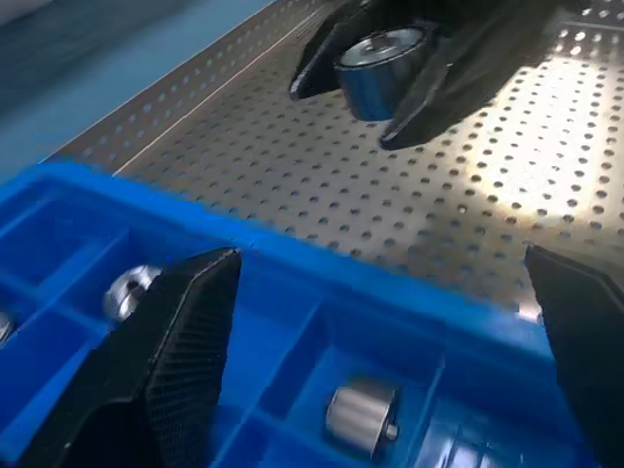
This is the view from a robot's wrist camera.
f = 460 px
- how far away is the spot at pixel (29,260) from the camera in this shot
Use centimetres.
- 25 cm
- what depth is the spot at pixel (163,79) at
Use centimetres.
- 37 cm
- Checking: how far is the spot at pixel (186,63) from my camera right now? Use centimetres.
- 38 cm
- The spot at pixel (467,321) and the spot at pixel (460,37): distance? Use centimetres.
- 10 cm
